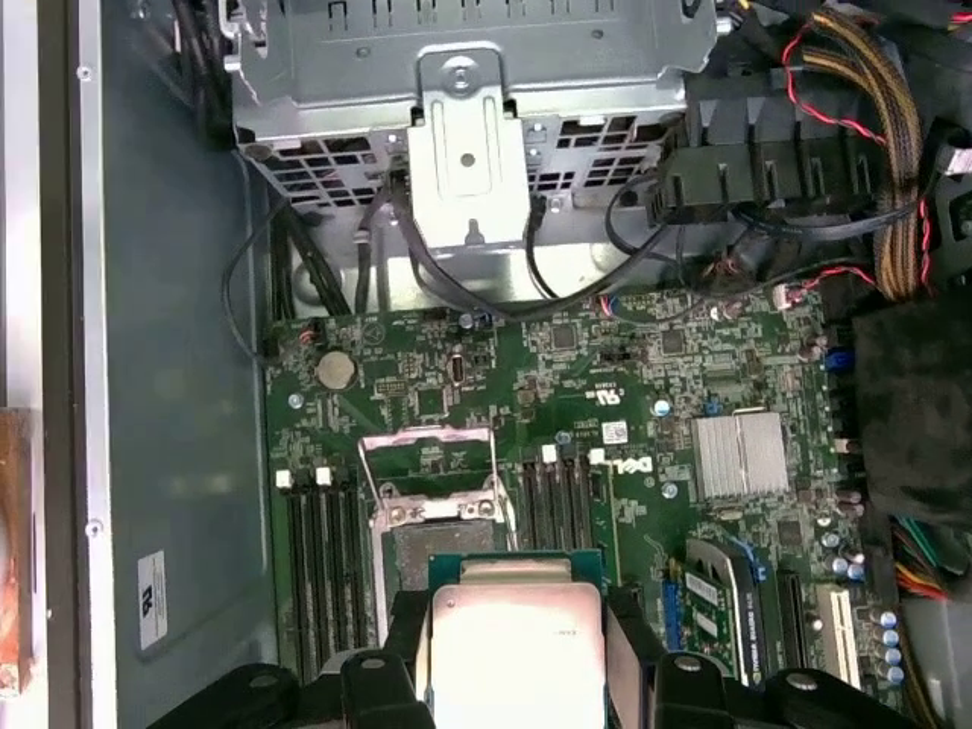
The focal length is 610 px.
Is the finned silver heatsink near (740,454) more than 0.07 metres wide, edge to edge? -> no
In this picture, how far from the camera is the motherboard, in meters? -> 0.320 metres
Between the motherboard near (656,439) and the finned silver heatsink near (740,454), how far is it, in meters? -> 0.043 metres
